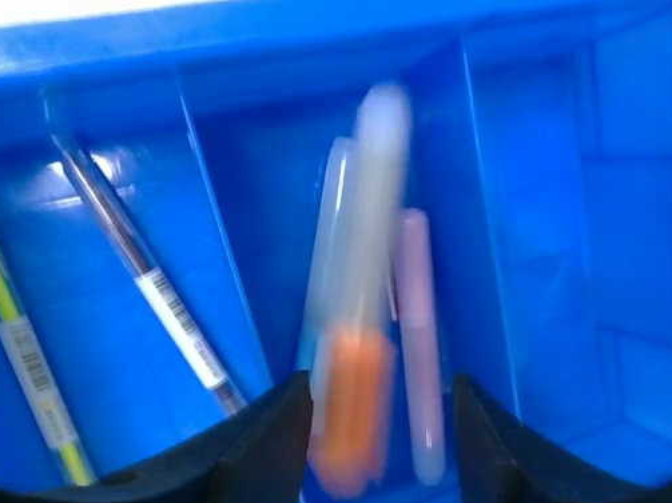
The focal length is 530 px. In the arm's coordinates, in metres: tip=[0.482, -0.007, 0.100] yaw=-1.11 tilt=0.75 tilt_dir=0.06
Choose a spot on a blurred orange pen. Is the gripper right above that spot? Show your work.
Blurred orange pen: at (350, 414)
Spot straight below the gripper: (347, 350)
Error right in the picture ≈ -0.001 m
Error up in the picture ≈ -0.021 m
Picture right, in the arm's axes = (cos(yaw), sin(yaw)) = (cos(-1.11), sin(-1.11)) = (0.445, -0.896)
Picture up, in the arm's axes = (-sin(yaw), cos(yaw)) = (0.896, 0.445)
Move = error right × picture right + error up × picture up = -0.001 × (0.445, -0.896) + (-0.021) × (0.896, 0.445) = (-0.019, -0.008) m
Goal = tip + move = (0.482, -0.007) + (-0.019, -0.008) = (0.463, -0.015) m
Length of the move = √((-0.019)² + (-0.008)²) = 0.021 m
Lined up (within 0.02 m)? 0.021 ≥ 0.02, so no
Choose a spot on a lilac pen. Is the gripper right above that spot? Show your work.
Lilac pen: at (418, 347)
Spot straight below the gripper: (347, 350)
Error right in the picture ≈ 0.033 m
Error up in the picture ≈ -0.005 m
Picture right, in the arm's axes = (cos(yaw), sin(yaw)) = (cos(-1.11), sin(-1.11)) = (0.445, -0.896)
Picture up, in the arm's axes = (-sin(yaw), cos(yaw)) = (0.896, 0.445)
Move = error right × picture right + error up × picture up = 0.033 × (0.445, -0.896) + (-0.005) × (0.896, 0.445) = (0.010, -0.032) m
Goal = tip + move = (0.482, -0.007) + (0.010, -0.032) = (0.492, -0.039) m
Length of the move = √(0.010² + (-0.032)²) = 0.034 m
Lined up (within 0.02 m)? 0.034 ≥ 0.02, so no
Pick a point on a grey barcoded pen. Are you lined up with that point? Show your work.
Grey barcoded pen: at (163, 300)
Spot straight below the gripper: (347, 350)
Error right in the picture ≈ -0.061 m
Error up in the picture ≈ 0.017 m
Picture right, in the arm's axes = (cos(yaw), sin(yaw)) = (cos(-1.11), sin(-1.11)) = (0.445, -0.896)
Picture up, in the arm's axes = (-sin(yaw), cos(yaw)) = (0.896, 0.445)
Move = error right × picture right + error up × picture up = -0.061 × (0.445, -0.896) + 0.017 × (0.896, 0.445) = (-0.012, 0.062) m
Goal = tip + move = (0.482, -0.007) + (-0.012, 0.062) = (0.470, 0.055) m
Length of the move = √((-0.012)² + 0.062²) = 0.063 m
Lined up (within 0.02 m)? 0.063 ≥ 0.02, so no
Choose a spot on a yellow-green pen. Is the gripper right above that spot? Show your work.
Yellow-green pen: at (22, 360)
Spot straight below the gripper: (347, 350)
Error right in the picture ≈ -0.108 m
Error up in the picture ≈ -0.002 m
Picture right, in the arm's axes = (cos(yaw), sin(yaw)) = (cos(-1.11), sin(-1.11)) = (0.445, -0.896)
Picture up, in the arm's axes = (-sin(yaw), cos(yaw)) = (0.896, 0.445)
Move = error right × picture right + error up × picture up = -0.108 × (0.445, -0.896) + (-0.002) × (0.896, 0.445) = (-0.050, 0.096) m
Goal = tip + move = (0.482, -0.007) + (-0.050, 0.096) = (0.432, 0.089) m
Length of the move = √((-0.050)² + 0.096²) = 0.108 m
Lined up (within 0.02 m)? 0.108 ≥ 0.02, so no
